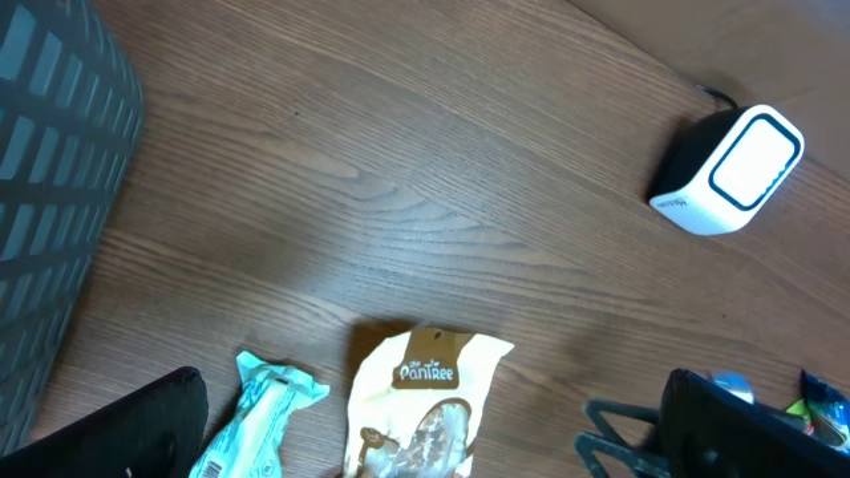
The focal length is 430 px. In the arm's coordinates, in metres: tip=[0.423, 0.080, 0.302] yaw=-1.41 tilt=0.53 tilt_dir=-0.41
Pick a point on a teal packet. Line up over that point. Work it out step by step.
Teal packet: pixel (282, 391)
Where the gripper would land: (322, 271)
Error right in the image ≈ -0.035 m
Error up in the image ≈ -0.095 m
Image right, in the arm's axes = (cos(yaw), sin(yaw)) = (cos(-1.41), sin(-1.41)) = (0.160, -0.987)
Image up, in the arm's axes = (-sin(yaw), cos(yaw)) = (0.987, 0.160)
Move = error right × image right + error up × image up = -0.035 × (0.160, -0.987) + (-0.095) × (0.987, 0.160) = (-0.099, 0.019) m
Target = tip + move = (0.423, 0.080) + (-0.099, 0.019) = (0.324, 0.099) m
Distance to move = √((-0.099)² + 0.019²) = 0.101 m
Lined up before the move (within 0.02 m)? 0.101 ≥ 0.02, so no
